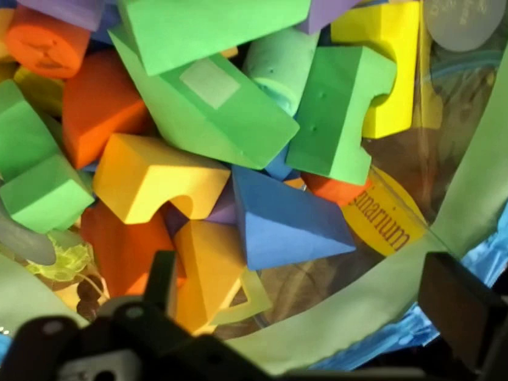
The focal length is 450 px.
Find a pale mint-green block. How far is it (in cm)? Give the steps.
Position in the image: (279, 61)
Endpoints: (246, 56), (308, 75)
Apparent size = √((308 - 246)² + (75 - 56)²) = 65 px
Physical size ≈ 3.8 cm
Distance from the camera = focal length × physical size / apparent size = 450 × 3.8 / 65 = 26.3 cm
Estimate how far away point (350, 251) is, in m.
0.339
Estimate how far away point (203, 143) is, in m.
0.253
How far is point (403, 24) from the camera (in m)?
0.271
